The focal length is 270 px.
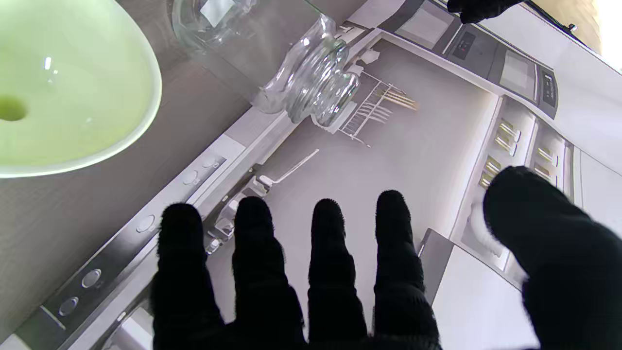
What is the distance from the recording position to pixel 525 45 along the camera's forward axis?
0.890 m

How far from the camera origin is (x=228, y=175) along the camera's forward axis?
0.498 meters

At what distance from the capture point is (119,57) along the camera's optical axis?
16.7cm

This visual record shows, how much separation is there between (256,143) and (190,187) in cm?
14.7

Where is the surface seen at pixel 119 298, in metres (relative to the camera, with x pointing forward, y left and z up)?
(0.399, 0.301, -0.191)

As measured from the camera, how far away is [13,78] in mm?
165

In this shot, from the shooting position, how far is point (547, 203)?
66 millimetres

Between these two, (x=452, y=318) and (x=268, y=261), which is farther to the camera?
(x=452, y=318)

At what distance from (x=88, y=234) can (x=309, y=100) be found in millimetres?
362

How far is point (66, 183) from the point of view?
0.271 m

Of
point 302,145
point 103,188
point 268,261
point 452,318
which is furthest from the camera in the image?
point 302,145

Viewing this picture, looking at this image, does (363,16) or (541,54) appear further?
(541,54)

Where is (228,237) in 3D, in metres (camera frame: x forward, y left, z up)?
(0.451, 0.150, -0.111)

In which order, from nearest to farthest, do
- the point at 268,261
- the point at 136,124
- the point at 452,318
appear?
the point at 268,261 → the point at 136,124 → the point at 452,318

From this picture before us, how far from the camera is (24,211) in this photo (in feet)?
0.812

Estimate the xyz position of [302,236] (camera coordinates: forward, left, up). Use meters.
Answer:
(0.467, 0.025, -0.113)

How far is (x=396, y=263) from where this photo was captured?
10.9 centimetres

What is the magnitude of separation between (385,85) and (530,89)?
1.548 ft

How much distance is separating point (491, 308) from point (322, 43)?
1.661 ft

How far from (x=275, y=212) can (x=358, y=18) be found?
0.607m

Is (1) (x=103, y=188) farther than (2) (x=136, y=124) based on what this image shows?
Yes

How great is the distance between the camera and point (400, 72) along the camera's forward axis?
26.62 inches

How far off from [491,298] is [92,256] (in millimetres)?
664
